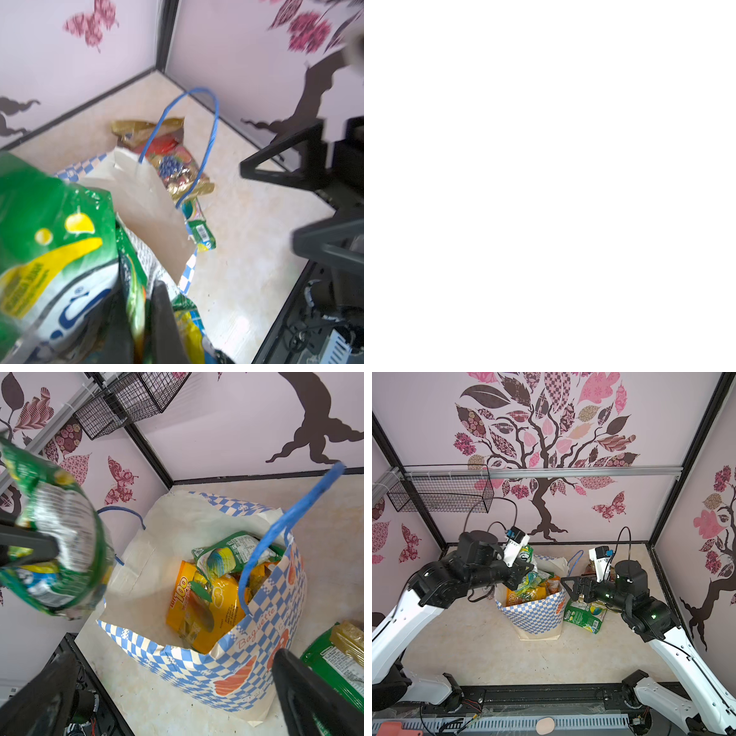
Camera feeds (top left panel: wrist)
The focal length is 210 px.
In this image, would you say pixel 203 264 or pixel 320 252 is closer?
pixel 320 252

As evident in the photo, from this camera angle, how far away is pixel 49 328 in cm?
6.3

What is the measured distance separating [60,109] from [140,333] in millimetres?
706

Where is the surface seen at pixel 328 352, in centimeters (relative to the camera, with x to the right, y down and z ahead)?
(27.5, 31.2, 49.6)

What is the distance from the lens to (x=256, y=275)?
534 millimetres

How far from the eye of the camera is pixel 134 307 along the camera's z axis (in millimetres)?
71

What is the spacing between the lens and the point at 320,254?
0.473 feet

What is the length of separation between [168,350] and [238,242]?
1.720 ft

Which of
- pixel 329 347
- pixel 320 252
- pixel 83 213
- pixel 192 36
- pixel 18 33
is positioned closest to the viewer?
pixel 83 213

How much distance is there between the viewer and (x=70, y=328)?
68mm

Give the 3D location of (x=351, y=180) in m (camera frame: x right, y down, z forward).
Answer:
(0.144, -0.002, 0.223)

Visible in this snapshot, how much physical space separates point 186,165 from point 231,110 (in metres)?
0.37

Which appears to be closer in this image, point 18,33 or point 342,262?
point 342,262

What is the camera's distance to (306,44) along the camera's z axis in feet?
1.90

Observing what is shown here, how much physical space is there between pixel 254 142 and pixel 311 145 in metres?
0.60

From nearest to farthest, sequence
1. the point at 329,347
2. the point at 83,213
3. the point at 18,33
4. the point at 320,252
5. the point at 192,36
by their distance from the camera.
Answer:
the point at 83,213 → the point at 320,252 → the point at 18,33 → the point at 329,347 → the point at 192,36

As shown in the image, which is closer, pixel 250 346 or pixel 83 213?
pixel 83 213

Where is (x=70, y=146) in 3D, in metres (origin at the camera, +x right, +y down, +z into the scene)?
(-0.316, -0.095, 0.552)

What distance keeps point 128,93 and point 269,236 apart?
1.901ft

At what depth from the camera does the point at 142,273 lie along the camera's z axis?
3.40 inches

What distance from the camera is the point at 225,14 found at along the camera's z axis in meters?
0.64

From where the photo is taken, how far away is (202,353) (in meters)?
0.08

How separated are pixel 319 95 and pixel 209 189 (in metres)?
0.37
